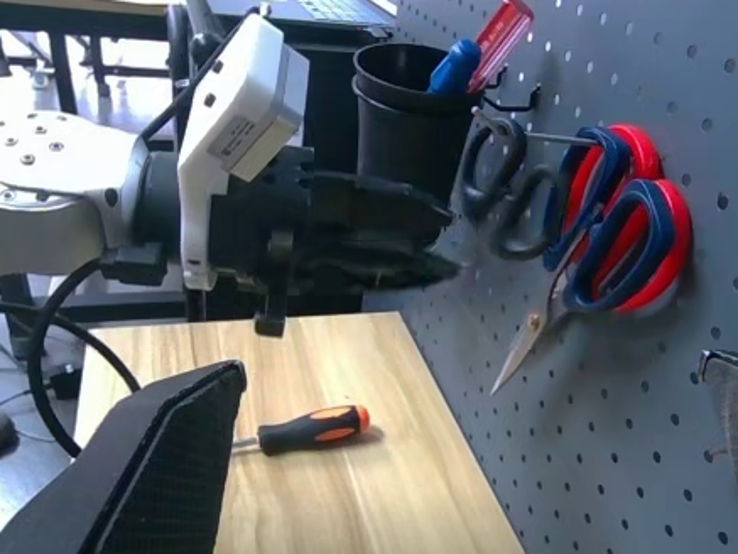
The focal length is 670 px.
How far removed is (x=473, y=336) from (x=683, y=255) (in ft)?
0.802

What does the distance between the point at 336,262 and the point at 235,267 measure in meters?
0.043

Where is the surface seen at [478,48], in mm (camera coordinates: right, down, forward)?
(59, -122, 362)

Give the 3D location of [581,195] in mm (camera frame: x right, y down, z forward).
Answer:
(105, -40, 325)

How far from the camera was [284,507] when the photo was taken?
452 millimetres

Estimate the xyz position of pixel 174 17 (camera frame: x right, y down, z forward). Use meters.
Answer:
(-0.255, -0.343, 0.926)

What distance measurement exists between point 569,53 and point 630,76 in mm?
60

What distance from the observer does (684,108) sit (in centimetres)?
27.6

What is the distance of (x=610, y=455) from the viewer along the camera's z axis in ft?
1.092

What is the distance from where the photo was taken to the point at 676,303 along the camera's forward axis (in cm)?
28.3

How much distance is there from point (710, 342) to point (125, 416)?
0.250 metres

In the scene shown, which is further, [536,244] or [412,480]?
[412,480]

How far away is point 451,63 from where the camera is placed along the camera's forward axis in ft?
1.197

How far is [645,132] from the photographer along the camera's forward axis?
0.301 m

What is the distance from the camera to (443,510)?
0.458 m

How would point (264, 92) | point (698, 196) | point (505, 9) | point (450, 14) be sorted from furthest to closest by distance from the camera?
point (450, 14)
point (505, 9)
point (698, 196)
point (264, 92)

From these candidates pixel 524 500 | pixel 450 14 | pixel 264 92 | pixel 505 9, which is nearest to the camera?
pixel 264 92

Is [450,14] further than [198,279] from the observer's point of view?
Yes

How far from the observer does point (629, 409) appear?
317 millimetres

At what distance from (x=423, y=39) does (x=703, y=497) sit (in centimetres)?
44.0

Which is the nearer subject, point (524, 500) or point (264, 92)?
point (264, 92)

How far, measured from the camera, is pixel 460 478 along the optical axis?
0.485 m

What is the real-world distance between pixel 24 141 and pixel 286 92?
0.124 m
